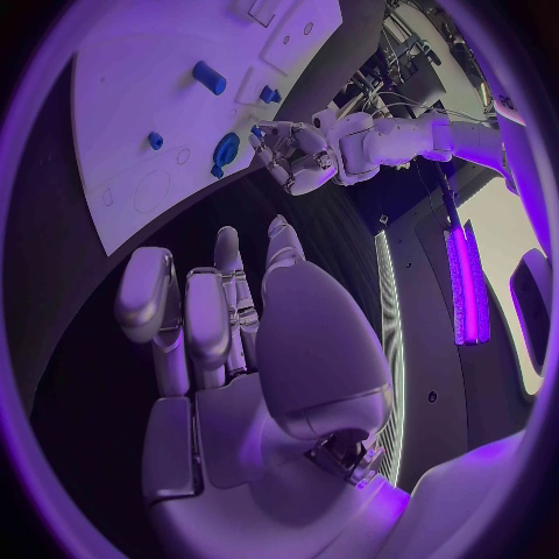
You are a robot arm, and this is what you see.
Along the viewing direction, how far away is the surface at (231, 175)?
15.4 inches
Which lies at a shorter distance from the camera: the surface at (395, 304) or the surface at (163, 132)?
the surface at (163, 132)
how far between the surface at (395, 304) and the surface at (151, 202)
117.2 inches
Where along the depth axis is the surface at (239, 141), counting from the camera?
10.4 inches
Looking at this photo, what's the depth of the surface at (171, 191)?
8.5 inches
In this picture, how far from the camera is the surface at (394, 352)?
69.7 inches
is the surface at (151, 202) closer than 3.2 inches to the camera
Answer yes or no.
no
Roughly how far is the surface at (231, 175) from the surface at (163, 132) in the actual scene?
11.0 inches
